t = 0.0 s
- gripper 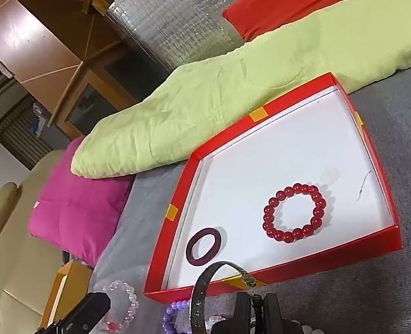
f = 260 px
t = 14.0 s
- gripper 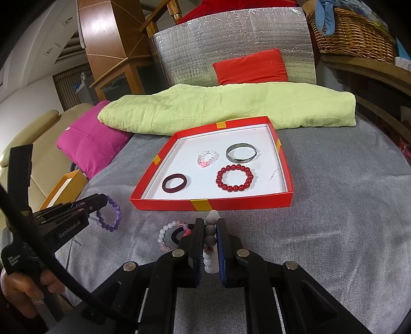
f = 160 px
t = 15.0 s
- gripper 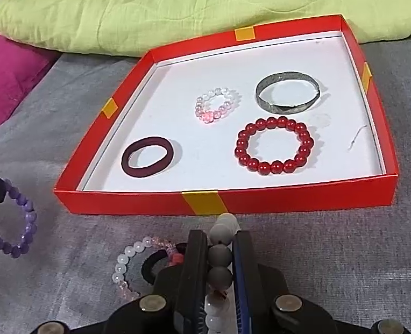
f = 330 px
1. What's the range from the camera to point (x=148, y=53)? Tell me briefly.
It's about 43.6 centimetres away.
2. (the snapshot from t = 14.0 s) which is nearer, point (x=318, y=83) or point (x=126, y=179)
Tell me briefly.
The closer one is point (x=126, y=179).
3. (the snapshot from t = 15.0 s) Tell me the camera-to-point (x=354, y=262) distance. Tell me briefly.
Approximately 17.4 centimetres.
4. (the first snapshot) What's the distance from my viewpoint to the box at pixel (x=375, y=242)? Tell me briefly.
The depth is 13.0 centimetres.
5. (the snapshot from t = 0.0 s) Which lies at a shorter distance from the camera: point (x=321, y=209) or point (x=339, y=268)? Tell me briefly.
Point (x=339, y=268) is nearer the lens.
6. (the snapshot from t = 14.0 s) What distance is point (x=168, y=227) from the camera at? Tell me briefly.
It's about 22.2 centimetres away.
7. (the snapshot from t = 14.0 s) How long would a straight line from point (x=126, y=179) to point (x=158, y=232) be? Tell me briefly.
Around 22.3 centimetres.
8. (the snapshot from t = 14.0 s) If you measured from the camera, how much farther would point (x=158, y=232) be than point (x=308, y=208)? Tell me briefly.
By about 4.0 centimetres.
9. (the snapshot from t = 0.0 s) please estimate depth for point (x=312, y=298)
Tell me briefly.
Looks like 15.2 centimetres.
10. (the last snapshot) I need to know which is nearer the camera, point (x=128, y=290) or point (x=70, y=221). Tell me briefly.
Point (x=128, y=290), by the look of it.
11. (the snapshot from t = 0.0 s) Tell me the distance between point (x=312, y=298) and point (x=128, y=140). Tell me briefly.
It's about 46.1 centimetres.
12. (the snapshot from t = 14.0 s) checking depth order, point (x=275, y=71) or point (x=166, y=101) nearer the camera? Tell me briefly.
Point (x=166, y=101) is the nearer one.
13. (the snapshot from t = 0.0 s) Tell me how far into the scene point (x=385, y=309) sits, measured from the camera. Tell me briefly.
Depth: 10.9 centimetres.
